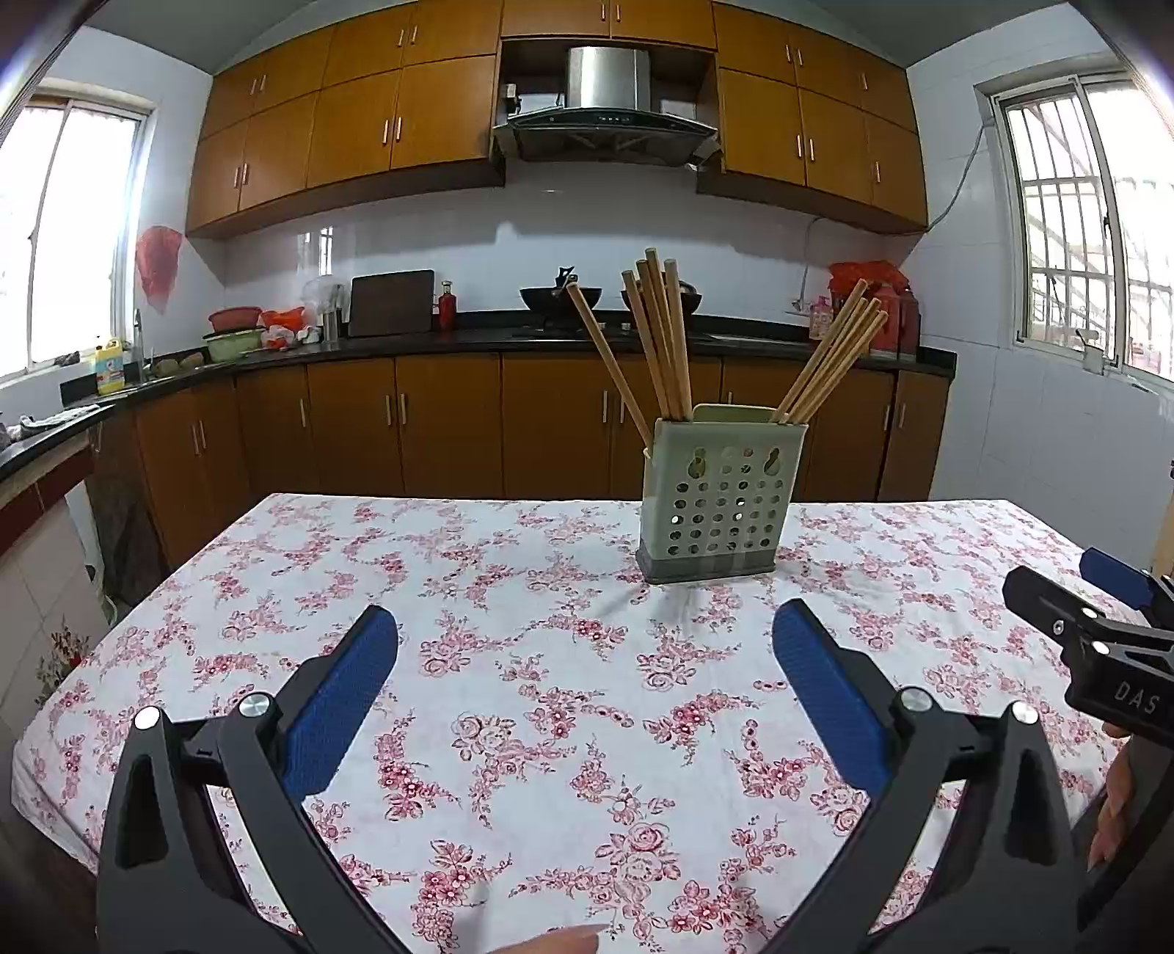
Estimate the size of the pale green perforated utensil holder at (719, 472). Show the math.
Physical size: about 15.8 cm
Edge pixels: (715, 578), (728, 405)
Apparent size = sqrt((728 - 715)^2 + (578 - 405)^2) = 173 px
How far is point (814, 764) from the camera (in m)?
0.20
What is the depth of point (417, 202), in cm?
174.3
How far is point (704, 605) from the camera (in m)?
0.35
